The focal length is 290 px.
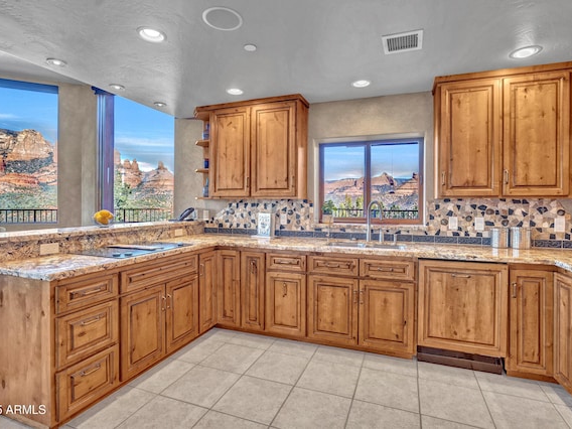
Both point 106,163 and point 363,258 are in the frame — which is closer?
point 363,258

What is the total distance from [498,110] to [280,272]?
7.78 feet

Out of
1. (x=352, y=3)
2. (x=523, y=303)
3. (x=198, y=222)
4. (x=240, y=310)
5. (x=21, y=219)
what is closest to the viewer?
(x=352, y=3)

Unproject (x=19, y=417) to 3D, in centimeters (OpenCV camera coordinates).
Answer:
(-150, 115, 173)

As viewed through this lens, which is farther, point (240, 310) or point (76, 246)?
point (240, 310)

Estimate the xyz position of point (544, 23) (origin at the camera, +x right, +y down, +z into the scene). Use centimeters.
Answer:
(161, -119, 177)

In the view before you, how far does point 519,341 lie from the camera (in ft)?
6.84

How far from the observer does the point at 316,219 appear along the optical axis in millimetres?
3389

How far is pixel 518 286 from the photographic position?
2.09 metres

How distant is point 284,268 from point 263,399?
1.12m

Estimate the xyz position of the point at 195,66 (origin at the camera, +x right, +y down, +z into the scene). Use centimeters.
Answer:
(-76, -125, 252)

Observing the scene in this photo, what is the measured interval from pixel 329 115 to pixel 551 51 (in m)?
1.90

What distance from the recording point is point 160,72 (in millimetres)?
2630

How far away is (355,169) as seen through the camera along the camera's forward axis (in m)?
3.34

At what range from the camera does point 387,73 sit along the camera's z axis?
2533 millimetres

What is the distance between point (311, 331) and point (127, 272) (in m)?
1.62

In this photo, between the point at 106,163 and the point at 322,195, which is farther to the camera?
the point at 106,163

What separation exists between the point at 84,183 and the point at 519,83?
217 inches

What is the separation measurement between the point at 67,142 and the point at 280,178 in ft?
11.7

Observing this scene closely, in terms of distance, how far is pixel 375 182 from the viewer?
325 cm

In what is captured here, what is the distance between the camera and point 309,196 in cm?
339

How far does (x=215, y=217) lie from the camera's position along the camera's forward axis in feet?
12.7

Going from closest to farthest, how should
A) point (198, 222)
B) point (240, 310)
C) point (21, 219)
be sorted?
point (240, 310), point (198, 222), point (21, 219)
